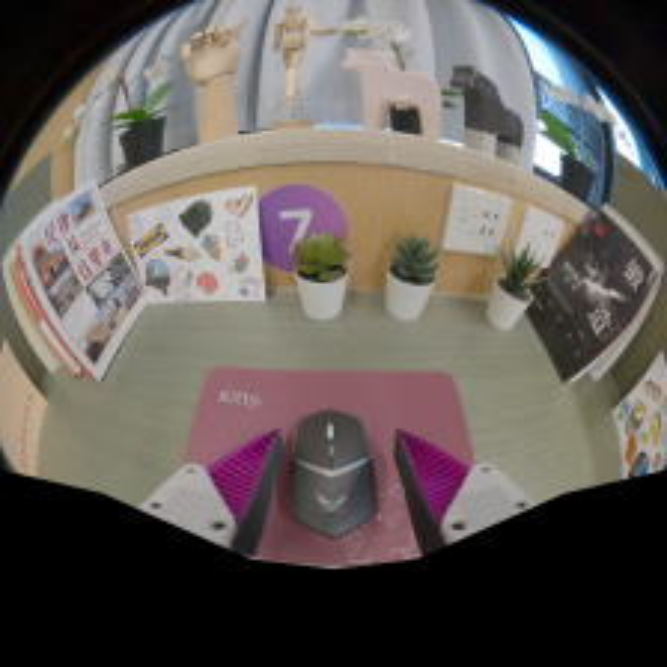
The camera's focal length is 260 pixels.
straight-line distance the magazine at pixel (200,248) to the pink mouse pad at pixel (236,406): 0.206 m
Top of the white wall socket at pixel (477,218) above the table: 0.157 m
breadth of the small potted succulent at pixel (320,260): 0.056 m
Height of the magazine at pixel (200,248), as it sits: 0.141 m
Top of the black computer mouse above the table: 0.042 m
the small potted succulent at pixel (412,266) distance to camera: 0.275 m
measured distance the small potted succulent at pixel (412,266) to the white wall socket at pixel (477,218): 0.113 m
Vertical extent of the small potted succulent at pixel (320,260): 0.092 m
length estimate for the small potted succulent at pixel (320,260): 0.097 m
